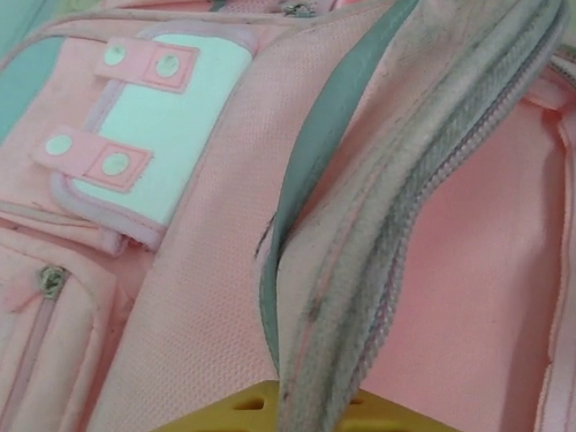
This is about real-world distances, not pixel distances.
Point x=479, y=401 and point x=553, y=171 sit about 9 centimetres from each other.
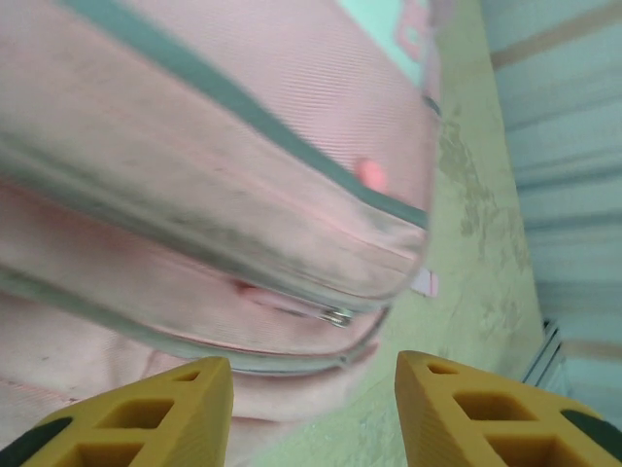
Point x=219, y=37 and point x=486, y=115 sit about 52 centimetres from each other.
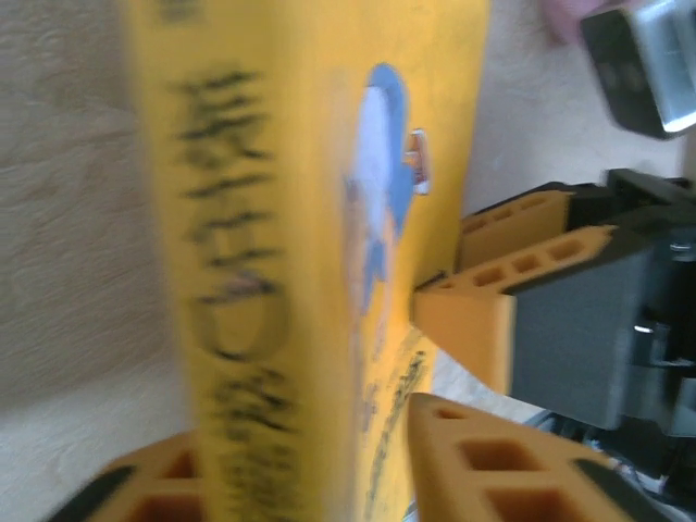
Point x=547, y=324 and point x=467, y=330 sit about 2 centimetres from each other.
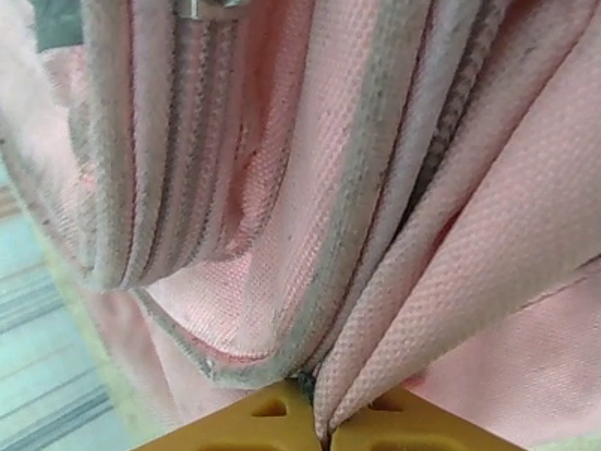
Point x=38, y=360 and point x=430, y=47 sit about 59 centimetres from each other.
